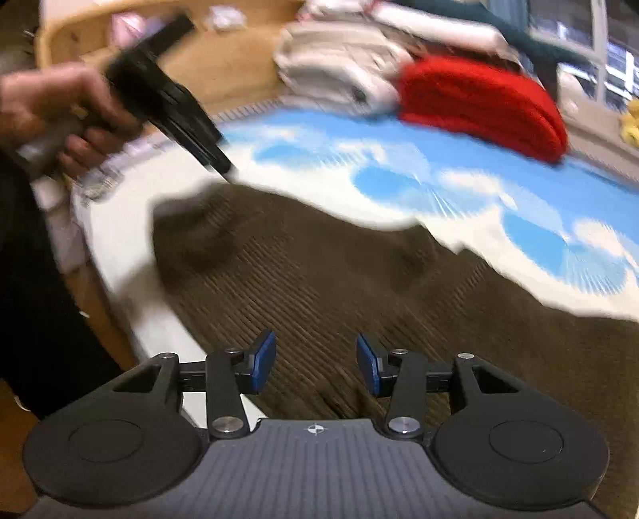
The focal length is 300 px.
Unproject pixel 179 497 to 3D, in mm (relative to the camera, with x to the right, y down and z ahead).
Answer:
(-23, 38, 34)

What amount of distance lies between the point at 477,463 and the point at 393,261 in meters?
0.28

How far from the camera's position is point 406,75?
813mm

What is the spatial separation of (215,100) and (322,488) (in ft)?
4.25

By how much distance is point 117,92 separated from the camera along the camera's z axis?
18.7 centimetres

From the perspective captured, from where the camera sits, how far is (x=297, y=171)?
557 mm

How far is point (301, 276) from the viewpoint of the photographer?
0.30 metres

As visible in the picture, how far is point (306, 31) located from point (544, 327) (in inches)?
51.87

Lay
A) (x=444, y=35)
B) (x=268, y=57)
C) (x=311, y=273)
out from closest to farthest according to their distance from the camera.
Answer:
(x=311, y=273), (x=444, y=35), (x=268, y=57)

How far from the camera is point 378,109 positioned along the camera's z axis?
0.92 metres

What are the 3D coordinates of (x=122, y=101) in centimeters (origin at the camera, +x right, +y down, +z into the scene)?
(-17.6, -15.0, 19.4)

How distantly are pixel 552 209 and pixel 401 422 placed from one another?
1.954ft

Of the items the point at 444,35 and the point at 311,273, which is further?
the point at 444,35

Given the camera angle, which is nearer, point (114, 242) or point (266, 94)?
point (114, 242)

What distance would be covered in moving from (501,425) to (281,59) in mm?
1446

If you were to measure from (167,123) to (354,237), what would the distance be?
0.23 metres

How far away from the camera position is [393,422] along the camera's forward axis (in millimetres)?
58

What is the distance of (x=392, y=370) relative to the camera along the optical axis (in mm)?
90

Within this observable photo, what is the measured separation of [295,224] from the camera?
0.35 meters

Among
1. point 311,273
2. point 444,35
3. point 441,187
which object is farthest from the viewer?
point 444,35

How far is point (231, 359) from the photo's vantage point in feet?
0.30

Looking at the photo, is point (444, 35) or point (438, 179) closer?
point (438, 179)

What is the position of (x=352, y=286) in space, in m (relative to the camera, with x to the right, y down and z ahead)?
(0.033, 0.018, 0.286)
